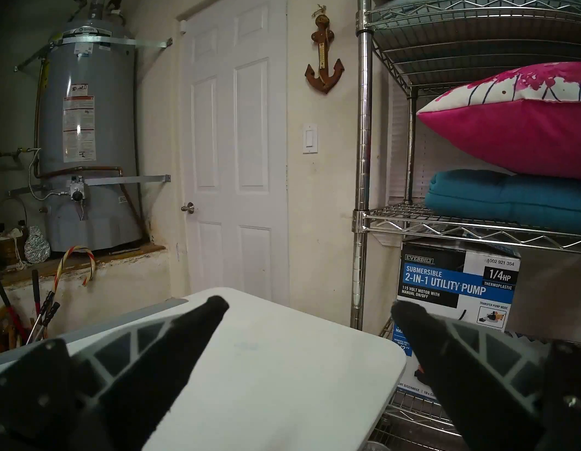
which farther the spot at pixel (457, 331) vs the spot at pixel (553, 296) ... spot at pixel (553, 296)
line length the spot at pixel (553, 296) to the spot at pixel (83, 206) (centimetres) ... 212.9
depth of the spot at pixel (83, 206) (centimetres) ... 140.9
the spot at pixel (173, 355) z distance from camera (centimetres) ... 8.0
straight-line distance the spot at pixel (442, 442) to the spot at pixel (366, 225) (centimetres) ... 87.8
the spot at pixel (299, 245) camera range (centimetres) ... 119.8
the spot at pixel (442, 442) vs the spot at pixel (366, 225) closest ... spot at pixel (366, 225)
